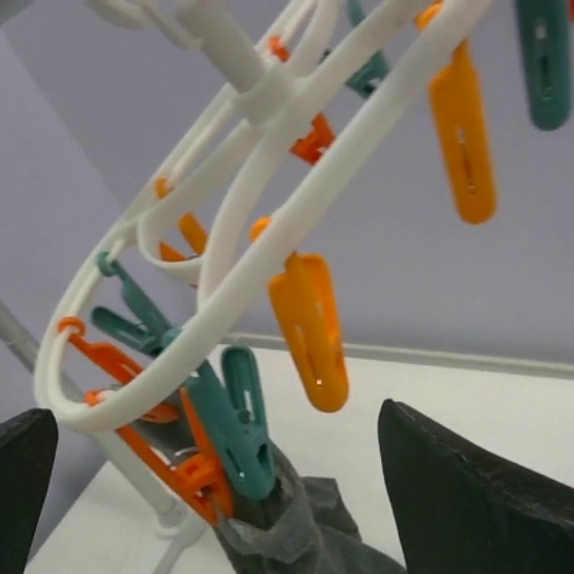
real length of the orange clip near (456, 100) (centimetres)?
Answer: Approx. 5.6 centimeters.
